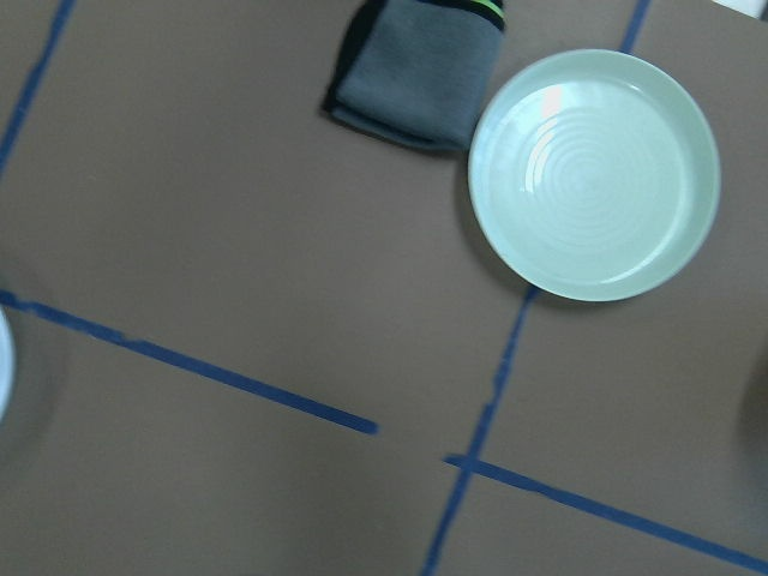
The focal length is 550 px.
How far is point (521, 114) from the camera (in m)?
0.422
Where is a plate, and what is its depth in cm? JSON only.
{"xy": [595, 162], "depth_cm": 42.4}
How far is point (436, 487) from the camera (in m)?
0.407
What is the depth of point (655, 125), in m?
0.428
